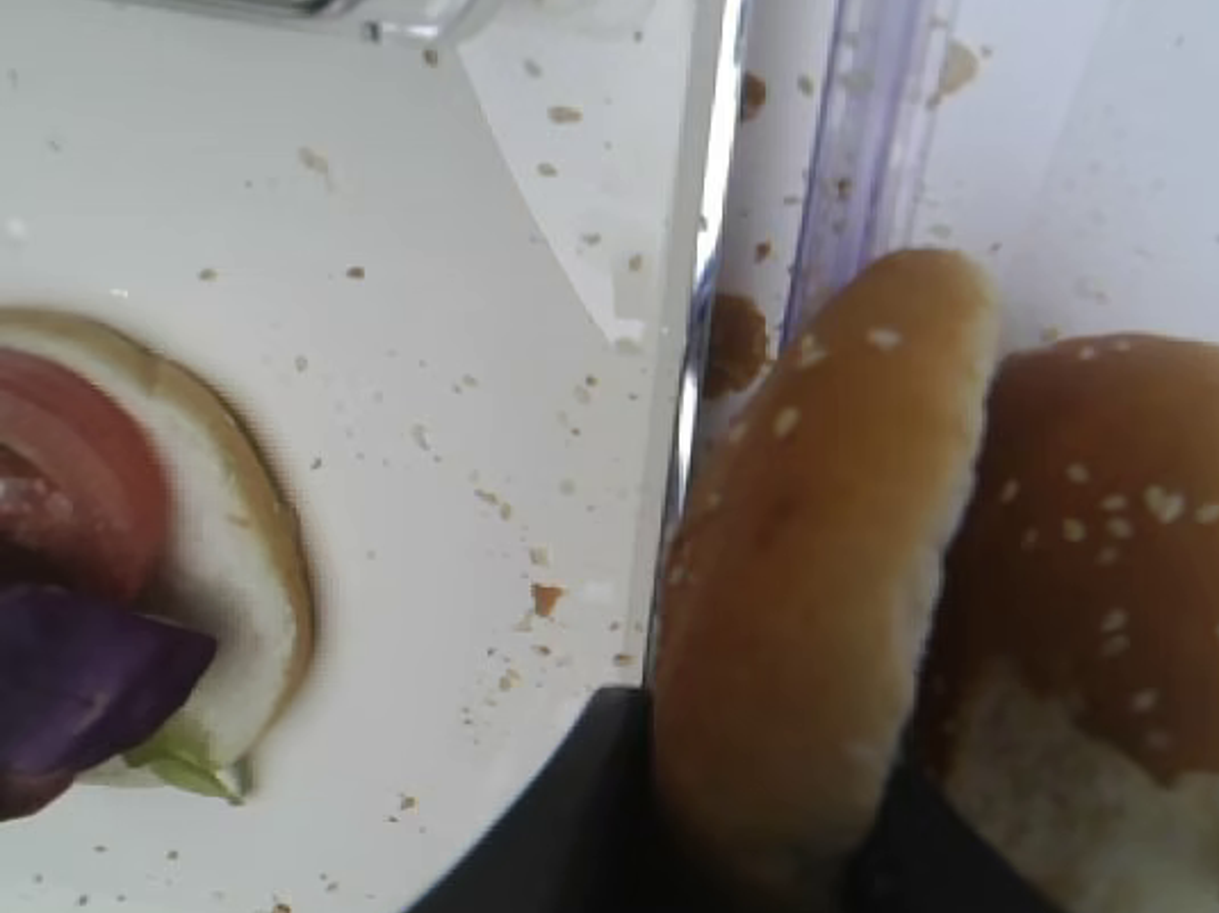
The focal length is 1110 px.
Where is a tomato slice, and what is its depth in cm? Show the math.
Pixel: (83, 481)
Edges: (85, 381), (85, 590)
Span in the image = 590 - 381 = 209 px
True span ≈ 3.5 cm
Depth = focal length × true span / span in the image = 1110 × 3.5 / 209 = 18.6 cm
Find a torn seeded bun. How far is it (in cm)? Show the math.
Pixel: (235, 574)
Edges: (97, 321), (278, 712)
Span in the image = √((278 - 97)² + (712 - 321)²) = 431 px
True span ≈ 7.7 cm
Depth = focal length × true span / span in the image = 1110 × 7.7 / 431 = 19.8 cm
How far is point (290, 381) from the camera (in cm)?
19.9
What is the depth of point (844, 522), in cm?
8.5
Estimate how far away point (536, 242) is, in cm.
18.3
